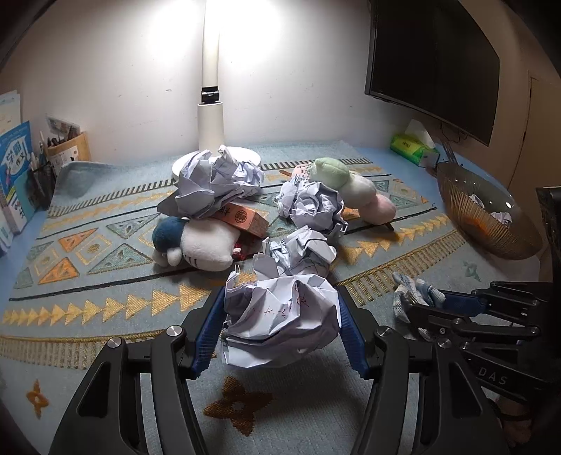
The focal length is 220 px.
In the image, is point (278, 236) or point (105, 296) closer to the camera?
point (105, 296)

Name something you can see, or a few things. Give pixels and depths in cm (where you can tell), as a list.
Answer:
- crumpled paper ball [281, 315]: 9.4 cm
- pen pot [42, 182]
- small orange box [242, 219]: 19.2 cm
- rug [105, 280]: 16.2 cm

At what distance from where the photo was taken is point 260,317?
3.70 inches

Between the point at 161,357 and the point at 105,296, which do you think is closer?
the point at 161,357

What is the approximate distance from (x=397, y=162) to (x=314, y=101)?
0.266 metres

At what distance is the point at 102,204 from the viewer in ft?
0.870

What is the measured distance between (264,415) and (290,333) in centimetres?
6.8

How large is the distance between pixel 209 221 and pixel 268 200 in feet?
0.391

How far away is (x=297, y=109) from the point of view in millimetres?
432

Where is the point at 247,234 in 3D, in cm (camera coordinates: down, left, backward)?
(0.1, 3.1, -21.8)

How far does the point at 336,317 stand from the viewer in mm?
95

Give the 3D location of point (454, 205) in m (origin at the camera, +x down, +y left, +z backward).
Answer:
(-0.043, -0.266, -0.242)

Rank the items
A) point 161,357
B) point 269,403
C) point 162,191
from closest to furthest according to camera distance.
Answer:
point 161,357
point 269,403
point 162,191

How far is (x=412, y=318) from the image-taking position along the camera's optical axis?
135 mm

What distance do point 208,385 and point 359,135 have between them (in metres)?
0.623

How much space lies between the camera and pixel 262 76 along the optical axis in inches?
14.23

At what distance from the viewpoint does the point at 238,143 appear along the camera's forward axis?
43.8cm

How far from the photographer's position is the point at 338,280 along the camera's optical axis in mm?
188
